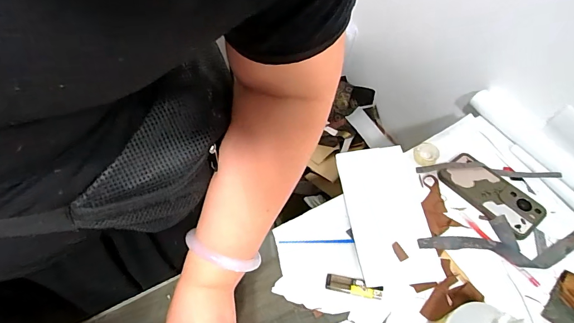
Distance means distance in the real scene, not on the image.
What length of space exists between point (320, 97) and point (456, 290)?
0.39 metres

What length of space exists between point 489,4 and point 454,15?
12.2 centimetres

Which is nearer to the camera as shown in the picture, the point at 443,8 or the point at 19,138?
the point at 19,138

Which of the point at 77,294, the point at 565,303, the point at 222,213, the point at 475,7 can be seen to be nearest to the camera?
the point at 222,213

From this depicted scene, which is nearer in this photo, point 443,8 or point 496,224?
point 496,224

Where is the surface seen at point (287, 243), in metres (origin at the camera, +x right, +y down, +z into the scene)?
(0.001, 0.128, 0.581)

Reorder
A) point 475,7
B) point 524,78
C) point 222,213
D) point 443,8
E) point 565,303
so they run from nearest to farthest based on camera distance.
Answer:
point 222,213 → point 565,303 → point 524,78 → point 475,7 → point 443,8

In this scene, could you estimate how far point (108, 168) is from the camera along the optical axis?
30.3 centimetres

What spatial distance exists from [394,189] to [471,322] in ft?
0.91

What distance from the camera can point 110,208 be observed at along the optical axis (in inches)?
12.59

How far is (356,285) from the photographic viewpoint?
21.16 inches

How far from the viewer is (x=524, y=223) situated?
0.59m

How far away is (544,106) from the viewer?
646mm

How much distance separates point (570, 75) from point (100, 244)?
692 millimetres

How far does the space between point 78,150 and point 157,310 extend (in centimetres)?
35.3

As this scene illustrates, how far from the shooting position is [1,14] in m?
0.15

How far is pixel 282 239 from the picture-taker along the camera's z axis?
59.0cm

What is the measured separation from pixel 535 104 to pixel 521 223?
23.0 cm

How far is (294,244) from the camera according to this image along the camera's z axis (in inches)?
22.93

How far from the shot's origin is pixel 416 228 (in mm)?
591

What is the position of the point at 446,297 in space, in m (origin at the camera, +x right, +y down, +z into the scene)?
(0.229, 0.195, 0.537)

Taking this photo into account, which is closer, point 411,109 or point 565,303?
point 565,303

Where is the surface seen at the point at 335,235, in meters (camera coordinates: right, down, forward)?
(0.077, 0.119, 0.596)
